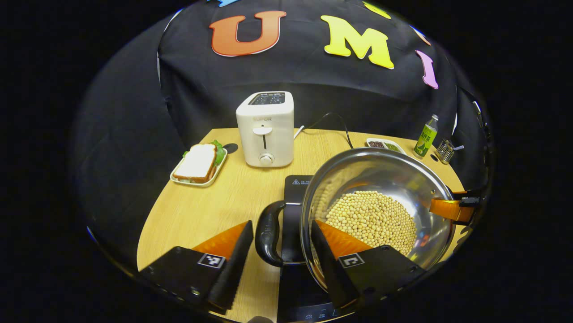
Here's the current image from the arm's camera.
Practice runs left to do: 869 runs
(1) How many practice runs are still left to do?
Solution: There are 869 runs left to do.
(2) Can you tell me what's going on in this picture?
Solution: A gripper hovers over a wooden table holding a toaster, a sandwich, a green bottle and a large metal vessel of pale round beans or grains, with colourful letters on a black cloth behind.
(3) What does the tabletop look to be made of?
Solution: Light-coloured wood
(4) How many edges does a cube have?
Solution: A cube has 12 edges.
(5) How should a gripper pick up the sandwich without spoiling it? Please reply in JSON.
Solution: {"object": "sandwich", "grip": "gentle", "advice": "Lift it by its plate or tray and keep it level so the filling doesn't fall out."}
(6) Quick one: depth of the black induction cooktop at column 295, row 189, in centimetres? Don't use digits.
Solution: Twenty-five centimetres
